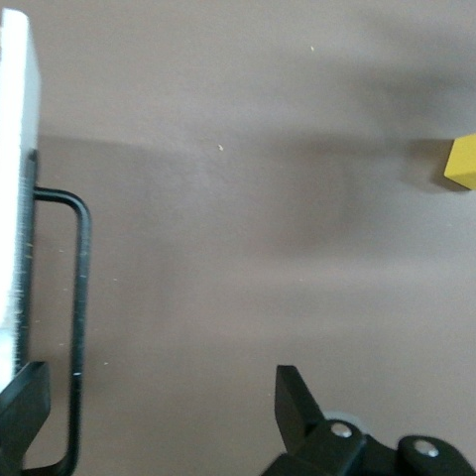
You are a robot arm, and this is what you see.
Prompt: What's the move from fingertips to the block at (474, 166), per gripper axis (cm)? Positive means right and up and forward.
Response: +32.5, +12.3, +26.7

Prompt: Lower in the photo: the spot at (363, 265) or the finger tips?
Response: the finger tips

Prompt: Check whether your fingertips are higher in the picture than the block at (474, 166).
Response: no

